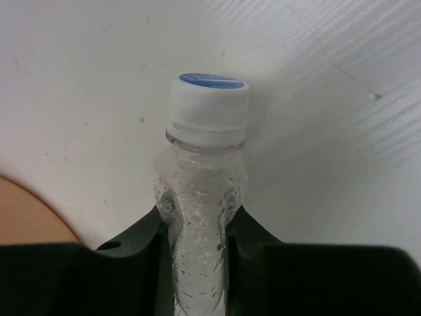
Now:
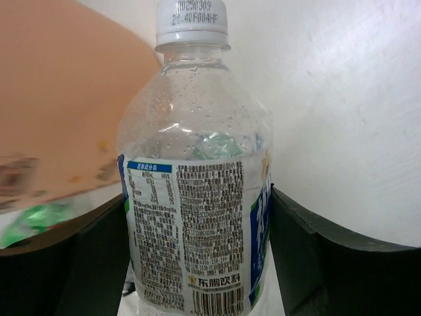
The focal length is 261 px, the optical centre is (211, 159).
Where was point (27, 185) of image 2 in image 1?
out of view
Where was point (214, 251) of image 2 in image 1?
out of view
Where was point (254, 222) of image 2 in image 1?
moved
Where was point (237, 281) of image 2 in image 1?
out of view
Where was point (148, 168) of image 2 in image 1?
moved
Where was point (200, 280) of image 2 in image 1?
out of view
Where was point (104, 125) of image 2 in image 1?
out of view
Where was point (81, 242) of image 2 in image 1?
on the gripper
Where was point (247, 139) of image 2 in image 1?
moved
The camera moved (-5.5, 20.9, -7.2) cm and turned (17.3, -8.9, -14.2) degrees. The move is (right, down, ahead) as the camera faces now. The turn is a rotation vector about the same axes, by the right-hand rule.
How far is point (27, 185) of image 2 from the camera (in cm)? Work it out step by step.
In image 1: out of view, so can't triangulate
Depth by eye ~ 20.2 cm
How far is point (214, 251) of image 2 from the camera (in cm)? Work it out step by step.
In image 1: out of view, so can't triangulate
Depth by eye ~ 10.3 cm
